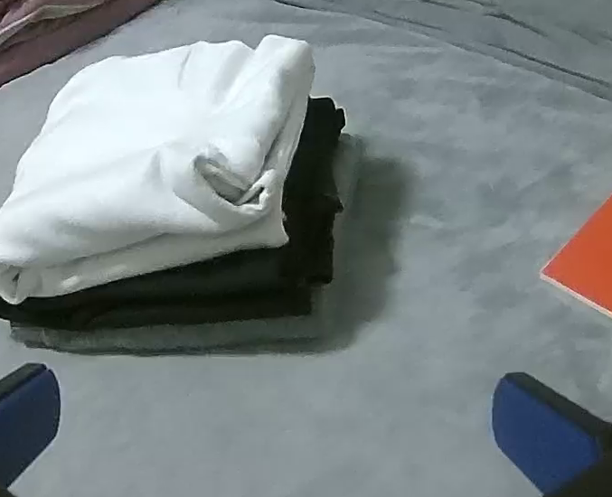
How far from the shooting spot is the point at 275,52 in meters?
0.35

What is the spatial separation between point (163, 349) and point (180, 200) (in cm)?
9.6

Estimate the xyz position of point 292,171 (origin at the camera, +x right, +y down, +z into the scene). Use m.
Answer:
(-0.007, -0.038, 0.331)

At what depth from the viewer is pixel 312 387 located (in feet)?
1.03

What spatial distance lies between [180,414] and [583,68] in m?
0.34

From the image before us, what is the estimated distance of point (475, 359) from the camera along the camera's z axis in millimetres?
301

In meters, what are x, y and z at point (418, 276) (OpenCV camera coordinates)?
(0.059, 0.015, 0.353)

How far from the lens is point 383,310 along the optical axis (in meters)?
0.34

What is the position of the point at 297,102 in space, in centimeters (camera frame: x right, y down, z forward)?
(-0.4, -7.5, 34.1)

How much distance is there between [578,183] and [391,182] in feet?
0.38

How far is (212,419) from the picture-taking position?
0.31m

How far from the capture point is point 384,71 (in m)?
0.51

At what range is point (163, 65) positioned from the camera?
384 millimetres

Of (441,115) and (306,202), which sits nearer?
(306,202)

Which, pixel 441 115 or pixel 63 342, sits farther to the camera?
pixel 441 115

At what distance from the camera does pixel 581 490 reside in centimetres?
7.2

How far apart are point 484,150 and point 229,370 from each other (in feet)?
0.70

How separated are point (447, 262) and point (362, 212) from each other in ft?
0.23

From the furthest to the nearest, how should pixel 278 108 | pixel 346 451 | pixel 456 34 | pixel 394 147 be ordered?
pixel 456 34
pixel 394 147
pixel 278 108
pixel 346 451

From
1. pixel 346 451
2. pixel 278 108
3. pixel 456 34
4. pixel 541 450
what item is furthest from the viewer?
pixel 456 34

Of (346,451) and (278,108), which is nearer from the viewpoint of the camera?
(346,451)

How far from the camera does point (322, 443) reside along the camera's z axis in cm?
28.7

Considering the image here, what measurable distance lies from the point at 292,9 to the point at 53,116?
349 millimetres
